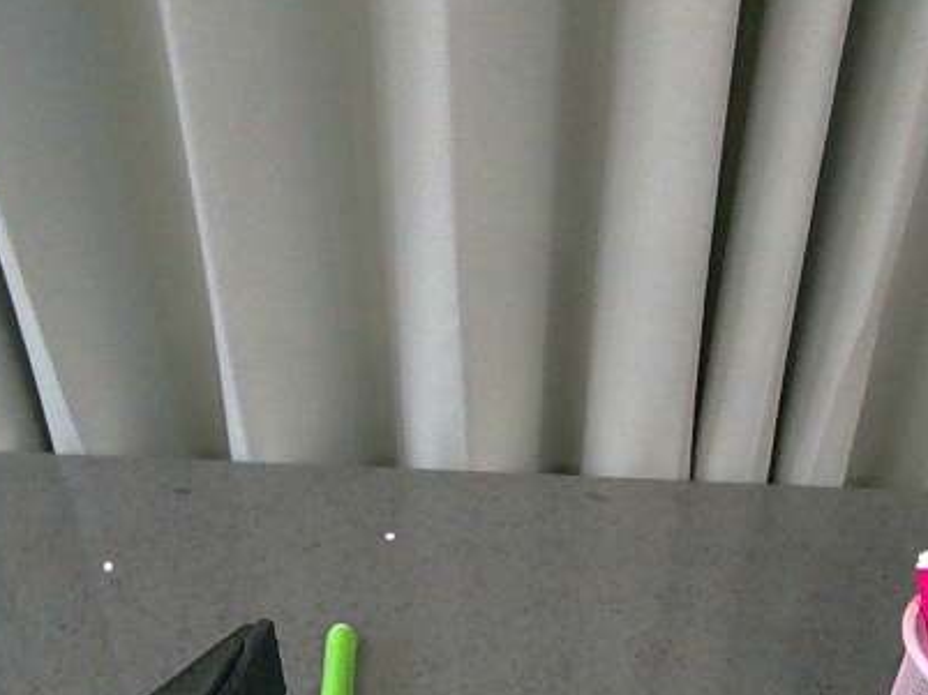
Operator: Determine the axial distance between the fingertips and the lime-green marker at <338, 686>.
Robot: 26.5 cm.
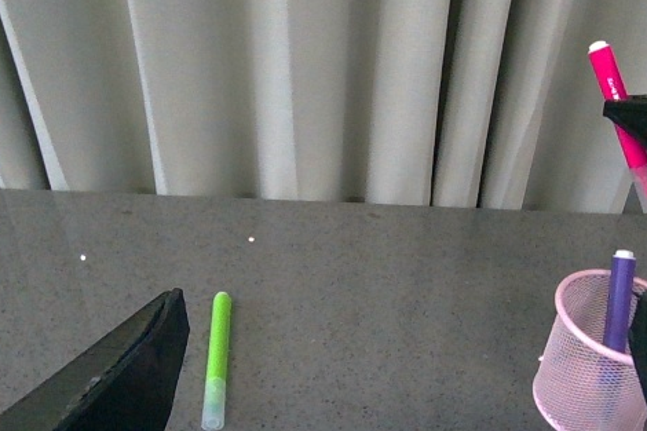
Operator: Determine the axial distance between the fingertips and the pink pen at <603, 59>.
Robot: 28.5 cm.
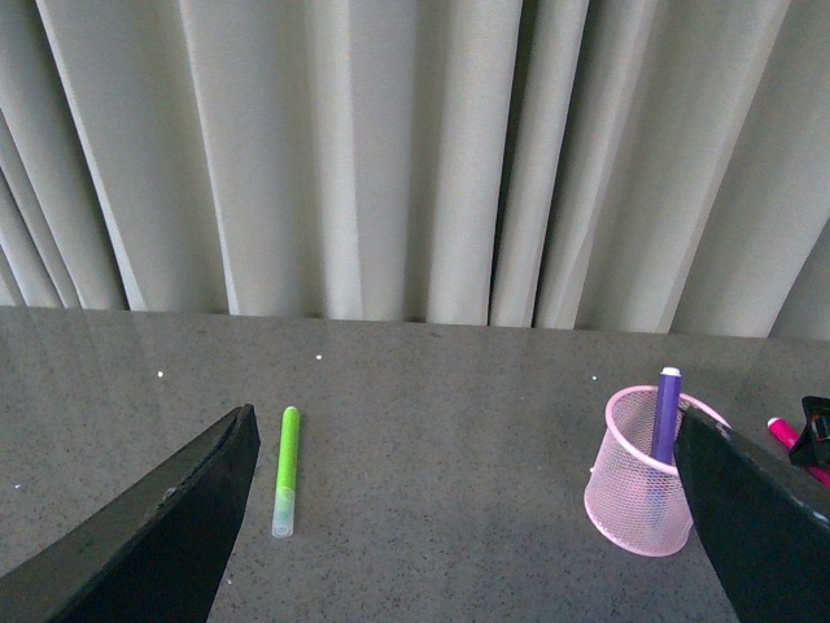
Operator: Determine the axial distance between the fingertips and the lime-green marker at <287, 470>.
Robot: 23.1 cm.
